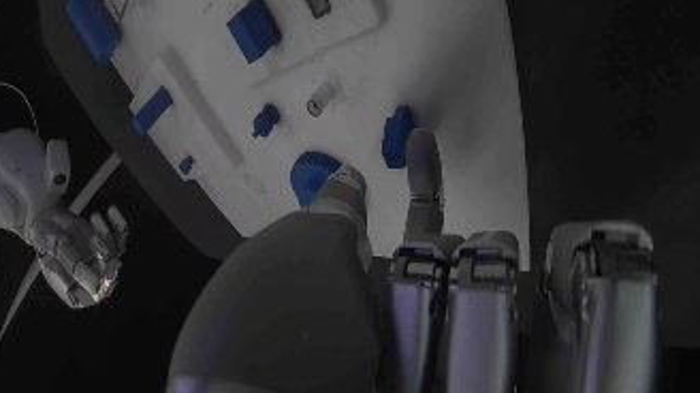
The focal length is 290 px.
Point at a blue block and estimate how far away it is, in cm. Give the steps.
Pixel: (255, 28)
Edge pixels: (243, 9), (266, 52)
Apparent size = √((266 - 243)² + (52 - 9)²) = 49 px
Actual size ≈ 2.2 cm
Distance = focal length · actual size / apparent size = 290 · 2.2 / 49 = 13.0 cm
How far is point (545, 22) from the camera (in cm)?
9.7
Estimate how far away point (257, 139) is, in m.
0.229
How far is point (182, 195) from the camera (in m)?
0.448
